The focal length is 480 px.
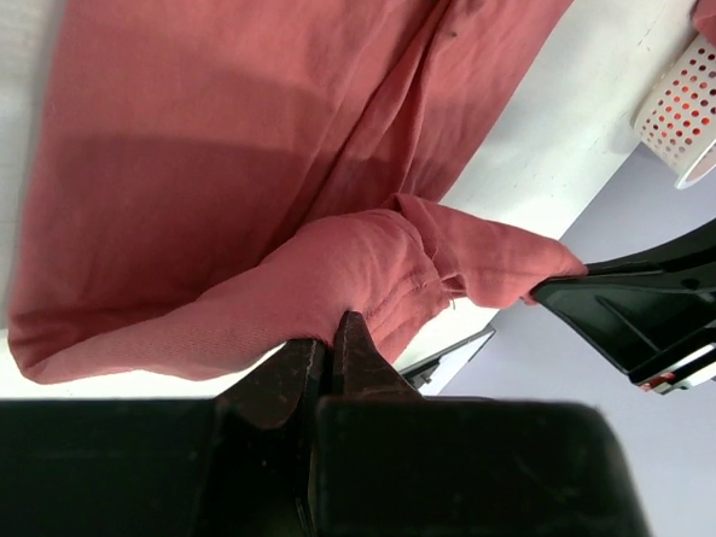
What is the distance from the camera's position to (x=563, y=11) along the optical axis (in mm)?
268

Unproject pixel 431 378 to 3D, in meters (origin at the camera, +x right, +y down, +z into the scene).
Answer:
(0.132, 0.196, 0.847)

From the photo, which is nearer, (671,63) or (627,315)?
(627,315)

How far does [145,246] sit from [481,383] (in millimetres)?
854

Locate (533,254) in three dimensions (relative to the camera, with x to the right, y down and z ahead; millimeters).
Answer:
(94, -8, 255)

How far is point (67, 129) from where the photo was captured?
14.5 cm

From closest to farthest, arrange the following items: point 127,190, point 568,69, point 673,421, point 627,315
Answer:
point 127,190 < point 627,315 < point 568,69 < point 673,421

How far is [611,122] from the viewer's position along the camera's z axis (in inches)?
19.95

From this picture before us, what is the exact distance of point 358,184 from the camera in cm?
24.4

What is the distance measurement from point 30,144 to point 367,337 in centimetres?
12.3

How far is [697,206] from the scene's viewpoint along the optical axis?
656mm

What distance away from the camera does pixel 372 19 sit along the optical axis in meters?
0.18

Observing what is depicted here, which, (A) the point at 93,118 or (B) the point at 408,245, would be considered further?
(B) the point at 408,245

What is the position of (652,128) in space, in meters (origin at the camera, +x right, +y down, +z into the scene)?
(0.327, -0.156, 0.523)

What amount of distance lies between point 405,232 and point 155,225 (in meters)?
0.10

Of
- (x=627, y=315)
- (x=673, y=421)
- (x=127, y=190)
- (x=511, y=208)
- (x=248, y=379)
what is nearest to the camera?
(x=248, y=379)

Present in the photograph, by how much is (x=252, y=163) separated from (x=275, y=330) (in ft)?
0.31

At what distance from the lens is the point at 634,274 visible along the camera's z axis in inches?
10.82

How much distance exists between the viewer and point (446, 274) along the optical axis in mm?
217

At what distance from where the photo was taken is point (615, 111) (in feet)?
1.60

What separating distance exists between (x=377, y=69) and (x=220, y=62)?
0.243ft

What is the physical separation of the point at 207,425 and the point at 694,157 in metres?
0.60

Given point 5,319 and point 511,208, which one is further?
point 511,208
